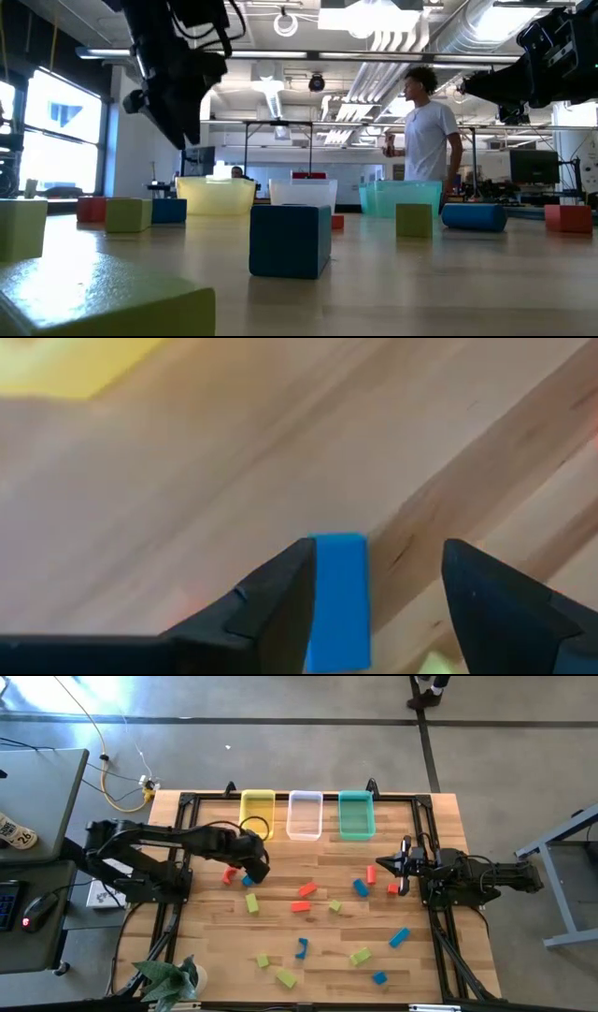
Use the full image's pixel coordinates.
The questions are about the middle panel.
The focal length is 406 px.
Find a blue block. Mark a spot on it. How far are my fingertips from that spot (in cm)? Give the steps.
Where the fingertips would meet: pixel (387, 559), depth ≈ 11.0 cm
Blue block: pixel (337, 600), depth ≈ 18.7 cm
Forward = object depth - fingertip depth = 18.7 - 11.0 = 7.7 cm
Right of the fingertips ≈ -1.6 cm
Down from the fingertips ≈ 3.2 cm
Total distance = sqrt(forward^2 + right^2 + down^2) = sqrt(7.7^2 + (-1.6)^2 + 3.2^2) = 8.5 cm
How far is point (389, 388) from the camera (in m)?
0.217
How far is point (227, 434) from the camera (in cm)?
20.9
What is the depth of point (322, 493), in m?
0.214
